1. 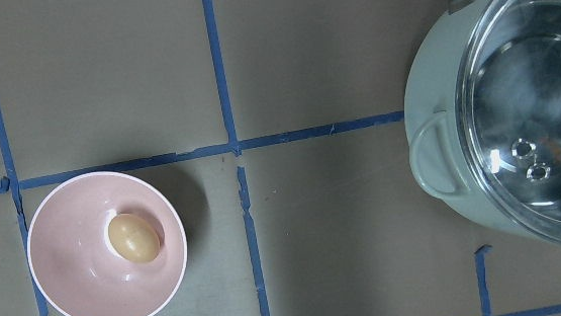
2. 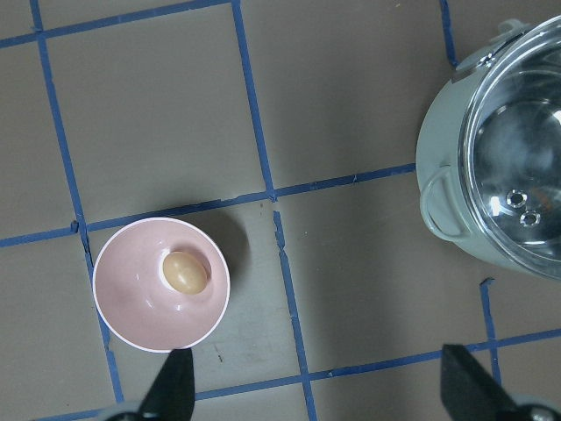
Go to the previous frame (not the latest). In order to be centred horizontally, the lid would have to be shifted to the left.
